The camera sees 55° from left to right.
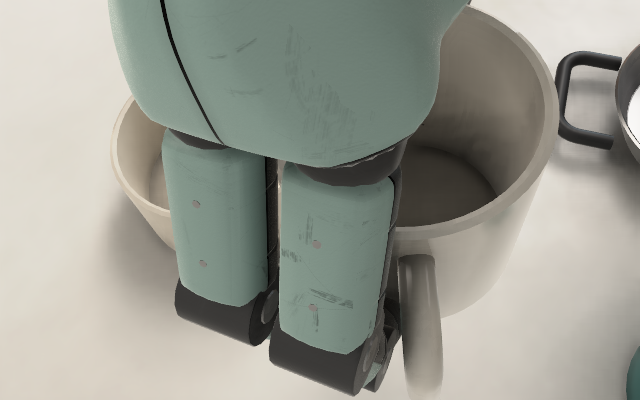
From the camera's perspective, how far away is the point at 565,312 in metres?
0.357

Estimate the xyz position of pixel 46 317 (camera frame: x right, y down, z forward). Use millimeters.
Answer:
(-180, 77, 401)

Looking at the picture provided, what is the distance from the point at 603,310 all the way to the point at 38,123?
43.6 centimetres

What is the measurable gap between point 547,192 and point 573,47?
0.436 ft

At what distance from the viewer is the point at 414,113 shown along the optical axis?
10.4 cm

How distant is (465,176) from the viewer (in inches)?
10.48

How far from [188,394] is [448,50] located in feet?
0.834

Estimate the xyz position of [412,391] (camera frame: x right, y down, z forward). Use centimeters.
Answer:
(2.7, 5.6, 17.9)

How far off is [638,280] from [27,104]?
474 mm

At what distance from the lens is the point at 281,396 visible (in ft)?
1.161

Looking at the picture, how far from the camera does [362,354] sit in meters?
0.146

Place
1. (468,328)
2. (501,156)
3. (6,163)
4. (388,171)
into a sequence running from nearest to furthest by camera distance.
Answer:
(388,171)
(501,156)
(468,328)
(6,163)

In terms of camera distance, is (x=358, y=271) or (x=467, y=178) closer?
(x=358, y=271)

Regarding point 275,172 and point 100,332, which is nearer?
point 275,172

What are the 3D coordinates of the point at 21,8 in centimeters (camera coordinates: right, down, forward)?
(-28.2, -18.1, 57.5)

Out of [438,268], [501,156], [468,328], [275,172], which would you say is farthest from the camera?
[468,328]

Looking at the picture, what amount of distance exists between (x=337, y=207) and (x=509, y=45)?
10.6 centimetres

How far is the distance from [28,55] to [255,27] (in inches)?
20.85

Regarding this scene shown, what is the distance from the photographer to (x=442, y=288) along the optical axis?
0.206 metres

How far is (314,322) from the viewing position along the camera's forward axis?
140mm

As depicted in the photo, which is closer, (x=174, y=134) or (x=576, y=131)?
(x=174, y=134)

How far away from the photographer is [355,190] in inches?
4.68

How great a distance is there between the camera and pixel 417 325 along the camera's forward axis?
16.6 centimetres
